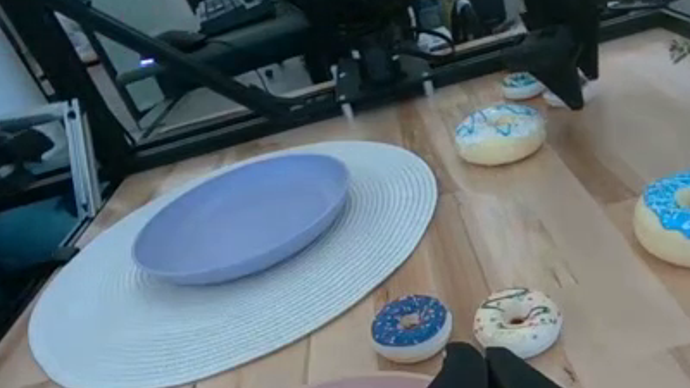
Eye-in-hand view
**Question:** width of the blue-iced donut at pixel [411, 330], in centimeters? Leave out the unit.
**Answer:** 4.7

**Question:** depth from camera for the blue-iced donut at pixel [411, 330]
Answer in centimeters. Leave out the unit.
**Answer:** 32.4

